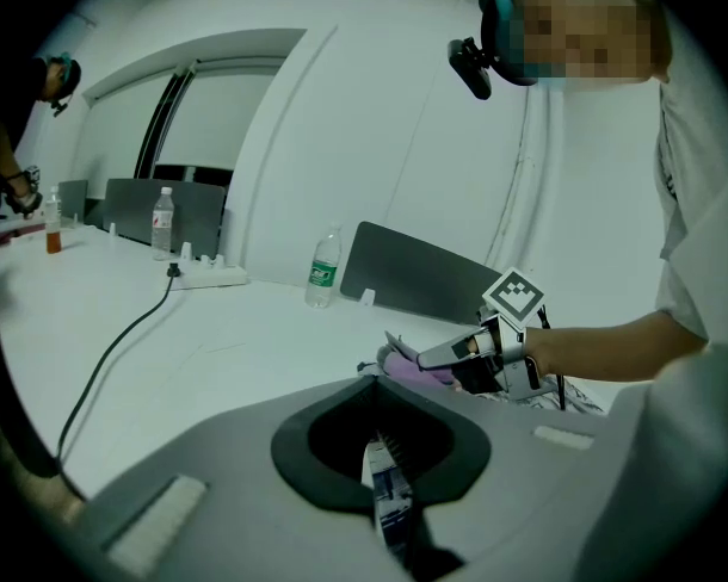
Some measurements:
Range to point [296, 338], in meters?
About 0.33 meters.
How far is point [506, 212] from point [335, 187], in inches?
Looks like 29 inches.
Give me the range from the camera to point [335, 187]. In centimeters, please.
The depth is 56 centimeters.
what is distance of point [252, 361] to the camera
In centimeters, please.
About 24 centimeters.
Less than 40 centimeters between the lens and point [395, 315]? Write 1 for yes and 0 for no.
0
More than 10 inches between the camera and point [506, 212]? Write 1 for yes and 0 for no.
1
